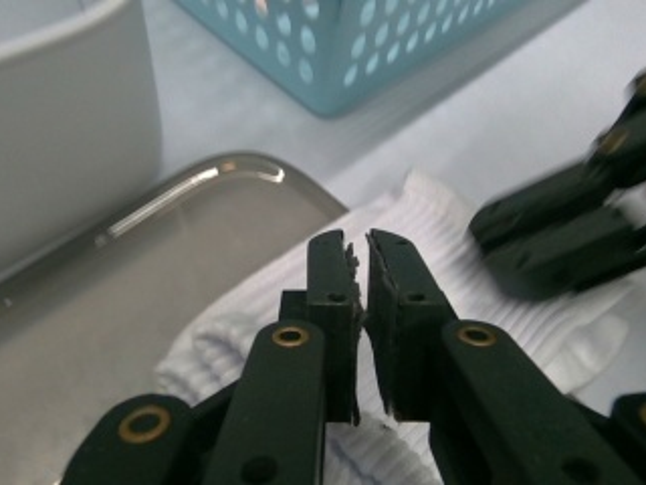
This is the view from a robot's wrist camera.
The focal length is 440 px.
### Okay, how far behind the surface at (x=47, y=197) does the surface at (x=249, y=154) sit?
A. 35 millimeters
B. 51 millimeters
B.

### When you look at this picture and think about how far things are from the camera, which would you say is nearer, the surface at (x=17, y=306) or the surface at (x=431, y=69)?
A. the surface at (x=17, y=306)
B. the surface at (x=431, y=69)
A.

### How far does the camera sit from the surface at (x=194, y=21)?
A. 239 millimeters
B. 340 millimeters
A.

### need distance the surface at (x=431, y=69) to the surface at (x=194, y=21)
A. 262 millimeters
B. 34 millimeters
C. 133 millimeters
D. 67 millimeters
C.

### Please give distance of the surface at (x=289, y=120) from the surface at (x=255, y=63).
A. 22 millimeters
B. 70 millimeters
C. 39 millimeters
C.

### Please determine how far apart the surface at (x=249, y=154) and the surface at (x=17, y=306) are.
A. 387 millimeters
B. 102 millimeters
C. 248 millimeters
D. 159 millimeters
B.

